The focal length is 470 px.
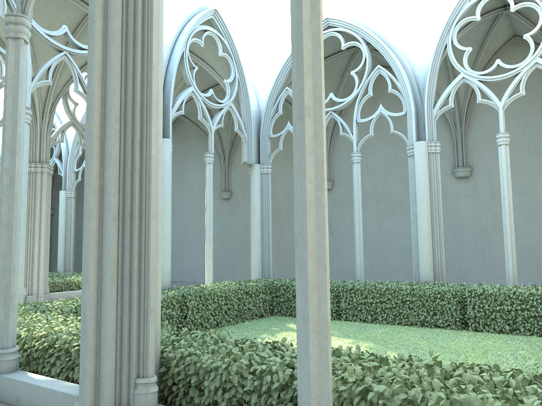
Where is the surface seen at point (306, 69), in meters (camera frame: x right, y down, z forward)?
(0.20, -0.77, 2.71)

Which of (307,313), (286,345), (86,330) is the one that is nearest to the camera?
(307,313)

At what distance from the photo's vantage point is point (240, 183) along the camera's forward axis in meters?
19.0

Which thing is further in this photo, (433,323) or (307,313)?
(433,323)

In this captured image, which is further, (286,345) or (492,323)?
(492,323)

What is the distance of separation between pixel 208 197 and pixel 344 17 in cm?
594

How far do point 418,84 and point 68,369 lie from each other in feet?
31.8

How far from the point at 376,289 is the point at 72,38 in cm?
775

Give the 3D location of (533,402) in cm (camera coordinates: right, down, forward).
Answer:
(137, 104, 246)

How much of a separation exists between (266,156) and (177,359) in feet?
32.4

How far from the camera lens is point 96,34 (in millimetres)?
3496

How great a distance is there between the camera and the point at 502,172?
388 inches

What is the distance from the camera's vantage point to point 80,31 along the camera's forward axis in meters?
12.1

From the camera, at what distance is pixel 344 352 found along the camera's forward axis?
3.45 metres

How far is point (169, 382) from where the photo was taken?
3.64 m

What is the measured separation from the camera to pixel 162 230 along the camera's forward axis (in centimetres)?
976

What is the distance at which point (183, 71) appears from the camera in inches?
431

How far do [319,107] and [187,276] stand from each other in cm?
1834

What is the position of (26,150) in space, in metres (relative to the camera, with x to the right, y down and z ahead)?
(-3.99, -0.86, 7.67)

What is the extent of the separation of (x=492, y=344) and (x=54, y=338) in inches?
260

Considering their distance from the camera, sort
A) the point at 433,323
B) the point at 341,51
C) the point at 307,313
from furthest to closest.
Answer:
the point at 341,51, the point at 433,323, the point at 307,313

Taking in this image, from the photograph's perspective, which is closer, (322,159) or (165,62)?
(322,159)

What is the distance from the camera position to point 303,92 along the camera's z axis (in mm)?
2693
